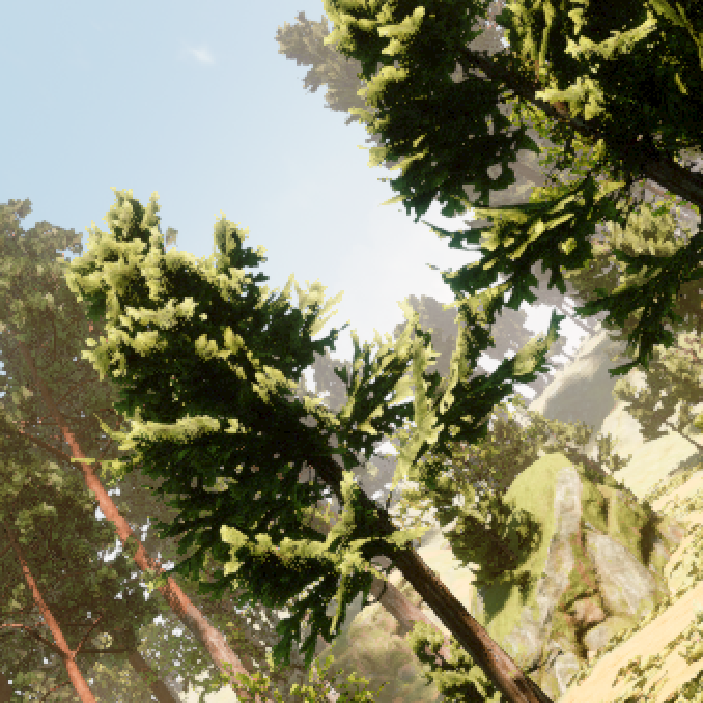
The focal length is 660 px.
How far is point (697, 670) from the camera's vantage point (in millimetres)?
10551

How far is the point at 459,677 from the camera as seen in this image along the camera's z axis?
16.6 meters

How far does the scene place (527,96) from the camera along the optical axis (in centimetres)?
786

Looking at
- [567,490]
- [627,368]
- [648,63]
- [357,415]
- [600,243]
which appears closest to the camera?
[648,63]

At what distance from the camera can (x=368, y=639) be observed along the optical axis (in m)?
56.5

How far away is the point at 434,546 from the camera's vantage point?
71.5 meters

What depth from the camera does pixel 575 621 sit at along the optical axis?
21010 mm

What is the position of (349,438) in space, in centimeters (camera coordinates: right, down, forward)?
(-12, 133, 1110)

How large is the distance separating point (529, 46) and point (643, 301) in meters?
3.30

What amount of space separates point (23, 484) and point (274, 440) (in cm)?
2250

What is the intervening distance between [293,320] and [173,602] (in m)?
23.7

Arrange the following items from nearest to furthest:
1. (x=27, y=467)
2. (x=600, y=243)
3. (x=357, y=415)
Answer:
1. (x=357, y=415)
2. (x=27, y=467)
3. (x=600, y=243)

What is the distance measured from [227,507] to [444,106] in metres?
6.68

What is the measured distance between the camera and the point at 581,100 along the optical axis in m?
6.36

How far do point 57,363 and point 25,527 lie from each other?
12703 mm

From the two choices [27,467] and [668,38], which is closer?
[668,38]

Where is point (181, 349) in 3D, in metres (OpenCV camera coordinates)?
(-2.54, -0.07, 9.55)

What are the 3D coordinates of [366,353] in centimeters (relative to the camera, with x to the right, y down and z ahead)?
(19, -5, 1268)

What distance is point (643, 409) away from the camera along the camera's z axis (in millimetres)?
46321

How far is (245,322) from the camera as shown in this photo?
38.3 ft

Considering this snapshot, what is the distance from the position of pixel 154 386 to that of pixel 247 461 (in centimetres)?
207

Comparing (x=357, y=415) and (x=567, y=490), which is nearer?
(x=357, y=415)

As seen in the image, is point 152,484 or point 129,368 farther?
point 152,484
